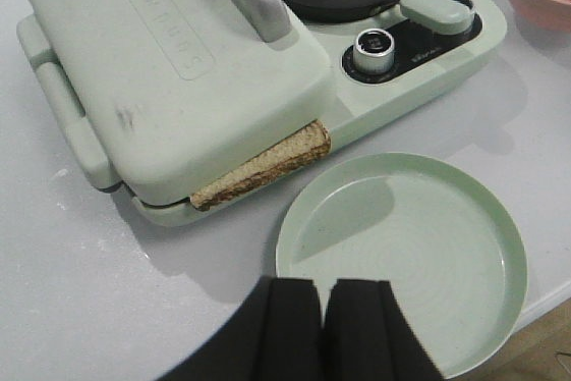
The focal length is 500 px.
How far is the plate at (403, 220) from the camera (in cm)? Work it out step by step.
Physical span ~ 18.2 cm
Edge pixels: (305, 188), (519, 312)
Span in the image = sqrt((519 - 305)**2 + (312 - 188)**2) = 247 px
Distance = focal length * physical span / span in the image = 500 * 18.2 / 247 = 36.8 cm
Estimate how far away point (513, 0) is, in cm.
48.7
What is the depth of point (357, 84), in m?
0.40
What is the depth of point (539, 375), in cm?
110.6
